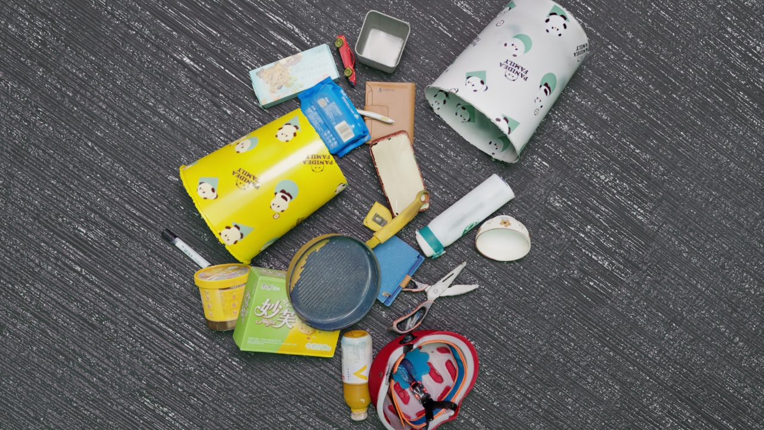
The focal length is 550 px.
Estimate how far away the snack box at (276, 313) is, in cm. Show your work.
Opposite edges: (233, 332), (339, 332)
True span ≈ 22.0 cm
Span in pixels = 339 − 233 = 106 px
Distance from the camera = focal length × true span ÷ span in pixels = 550 × 22.0 ÷ 106 = 114.2 cm
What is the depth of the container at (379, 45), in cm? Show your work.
Opposite edges: (391, 16), (371, 67)
True span ≈ 10.9 cm
Span in pixels = √((391 − 371)² + (67 − 16)²) = 55 px
Distance from the camera = focal length × true span ÷ span in pixels = 550 × 10.9 ÷ 55 = 109.0 cm
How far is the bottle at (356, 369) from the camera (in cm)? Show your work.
Opposite edges: (356, 329), (359, 420)
True span ≈ 19.9 cm
Span in pixels = √((359 − 356)² + (420 − 329)²) = 91 px
Distance from the camera = focal length × true span ÷ span in pixels = 550 × 19.9 ÷ 91 = 120.3 cm
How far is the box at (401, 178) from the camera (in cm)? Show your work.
Opposite edges: (386, 135), (409, 205)
True span ≈ 15.1 cm
Span in pixels = √((409 − 386)² + (205 − 135)²) = 74 px
Distance from the camera = focal length × true span ÷ span in pixels = 550 × 15.1 ÷ 74 = 112.2 cm
